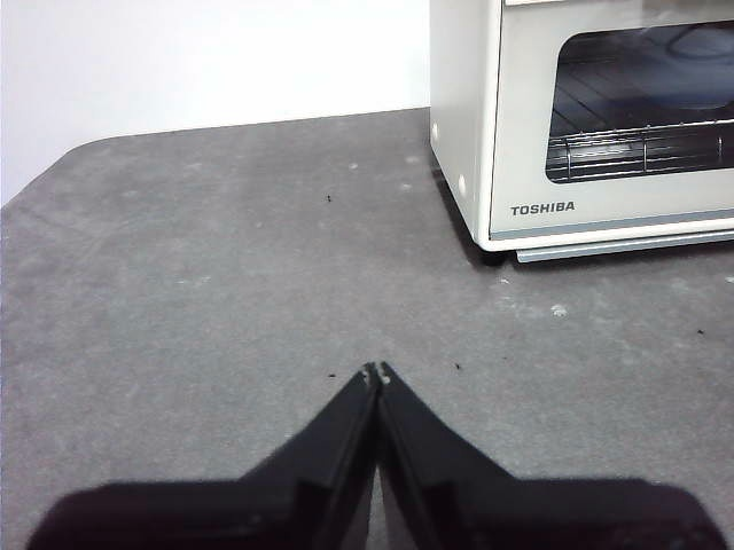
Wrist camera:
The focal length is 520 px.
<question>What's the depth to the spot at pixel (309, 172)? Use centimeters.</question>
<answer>around 55.5 centimeters</answer>
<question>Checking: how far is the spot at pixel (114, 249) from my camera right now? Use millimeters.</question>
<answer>around 445 millimeters</answer>
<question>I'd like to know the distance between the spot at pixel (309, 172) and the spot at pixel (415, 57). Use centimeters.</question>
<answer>around 24.7 centimeters</answer>
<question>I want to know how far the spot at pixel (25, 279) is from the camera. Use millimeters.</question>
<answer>around 416 millimeters</answer>
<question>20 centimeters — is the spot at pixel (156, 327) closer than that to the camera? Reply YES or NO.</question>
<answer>NO</answer>
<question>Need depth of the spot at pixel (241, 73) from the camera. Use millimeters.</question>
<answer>around 674 millimeters</answer>
